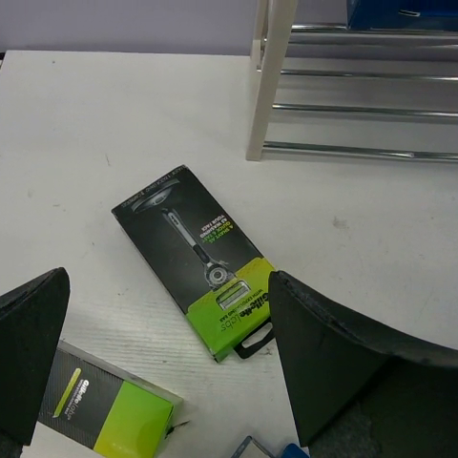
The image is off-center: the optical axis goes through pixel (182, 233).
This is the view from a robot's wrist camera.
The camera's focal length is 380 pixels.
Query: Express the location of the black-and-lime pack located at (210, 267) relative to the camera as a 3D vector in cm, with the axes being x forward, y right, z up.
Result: 36.9, 2.8, -3.4
